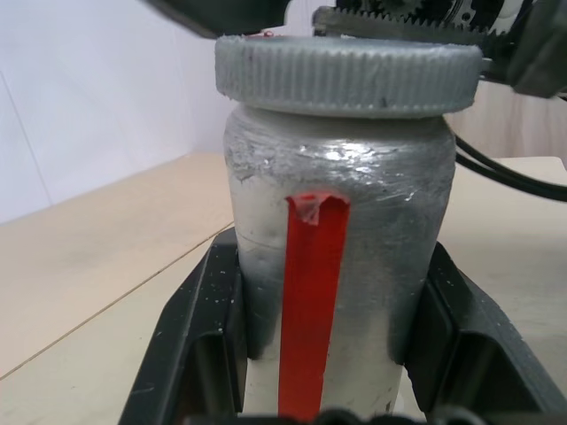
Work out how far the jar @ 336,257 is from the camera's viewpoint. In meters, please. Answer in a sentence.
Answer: The depth is 0.059 m.
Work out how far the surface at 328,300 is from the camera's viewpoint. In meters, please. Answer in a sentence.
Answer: The depth is 0.062 m.
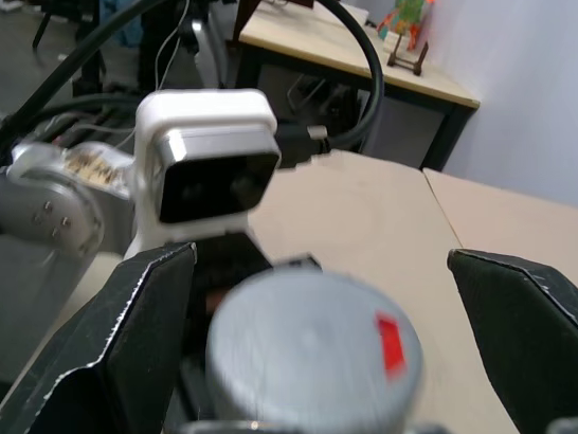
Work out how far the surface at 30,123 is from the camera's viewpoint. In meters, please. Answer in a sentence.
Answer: The depth is 0.194 m.
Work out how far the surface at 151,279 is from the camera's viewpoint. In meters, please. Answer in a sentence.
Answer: The depth is 0.075 m.
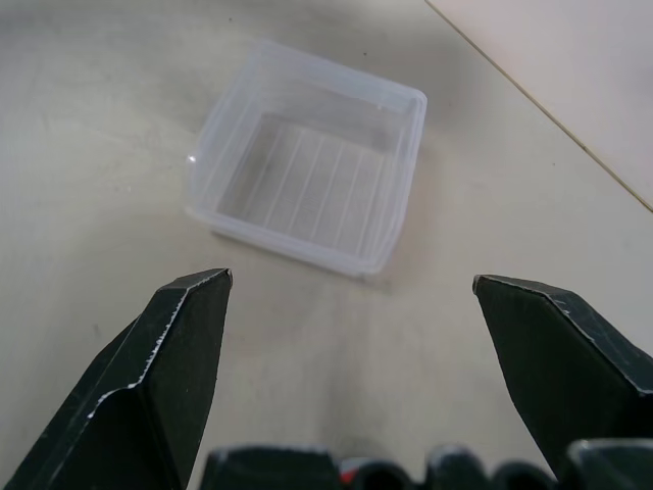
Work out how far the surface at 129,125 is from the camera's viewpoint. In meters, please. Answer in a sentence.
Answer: The depth is 0.228 m.
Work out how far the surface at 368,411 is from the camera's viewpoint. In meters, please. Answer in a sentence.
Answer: The depth is 0.179 m.
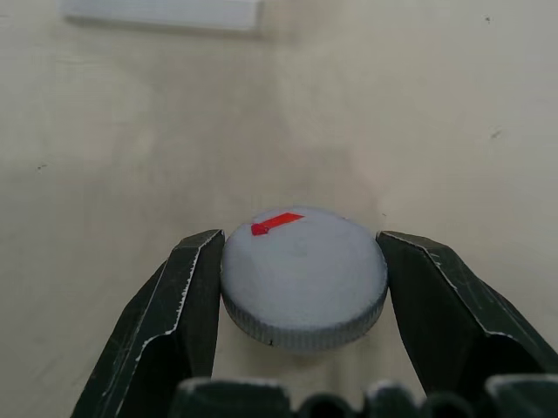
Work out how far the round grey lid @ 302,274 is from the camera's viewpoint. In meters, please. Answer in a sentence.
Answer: The depth is 0.086 m.
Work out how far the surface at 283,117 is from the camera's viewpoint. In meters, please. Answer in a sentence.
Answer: The depth is 0.145 m.
